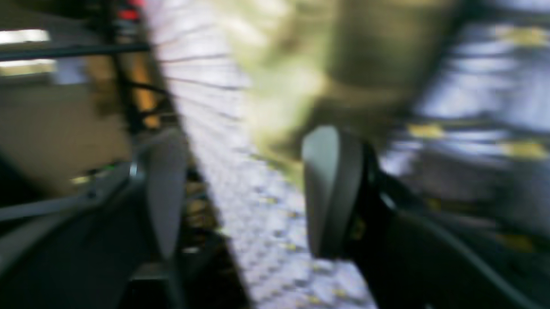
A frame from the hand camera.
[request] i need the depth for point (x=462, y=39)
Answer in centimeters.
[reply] 9.1
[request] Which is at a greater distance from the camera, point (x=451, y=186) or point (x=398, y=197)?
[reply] point (x=451, y=186)
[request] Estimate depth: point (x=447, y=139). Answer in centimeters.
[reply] 10.1
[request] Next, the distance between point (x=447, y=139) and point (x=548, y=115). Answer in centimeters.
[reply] 2.6
